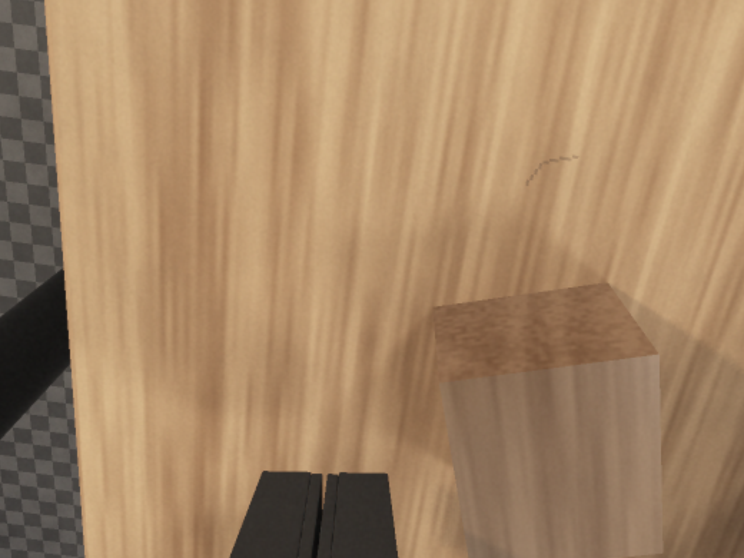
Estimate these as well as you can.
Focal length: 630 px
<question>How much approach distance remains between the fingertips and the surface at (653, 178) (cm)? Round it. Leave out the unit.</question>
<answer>2</answer>
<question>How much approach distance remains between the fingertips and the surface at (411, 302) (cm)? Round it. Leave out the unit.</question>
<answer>2</answer>
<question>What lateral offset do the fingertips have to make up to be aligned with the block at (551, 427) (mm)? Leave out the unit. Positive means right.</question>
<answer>+38</answer>
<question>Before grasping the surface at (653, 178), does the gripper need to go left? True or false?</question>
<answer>False</answer>
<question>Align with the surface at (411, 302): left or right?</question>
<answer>right</answer>
